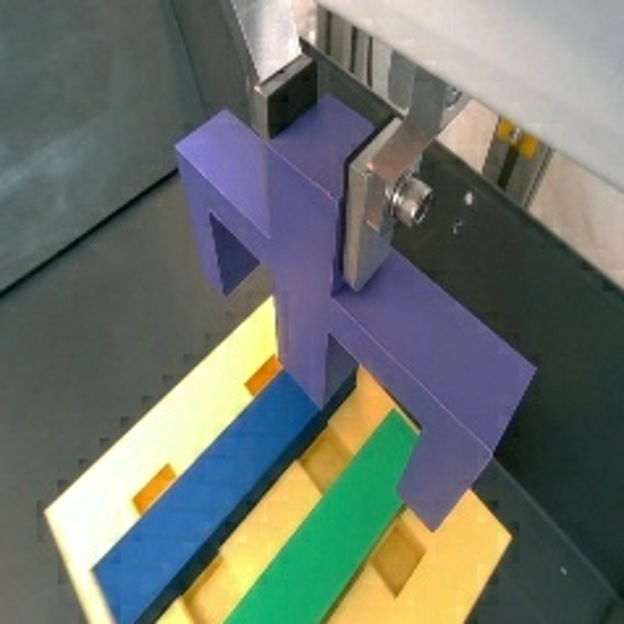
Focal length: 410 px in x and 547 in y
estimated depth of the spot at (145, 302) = 425 mm.
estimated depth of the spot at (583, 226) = 337 mm.
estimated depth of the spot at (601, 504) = 301 mm.
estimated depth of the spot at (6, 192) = 424 mm.
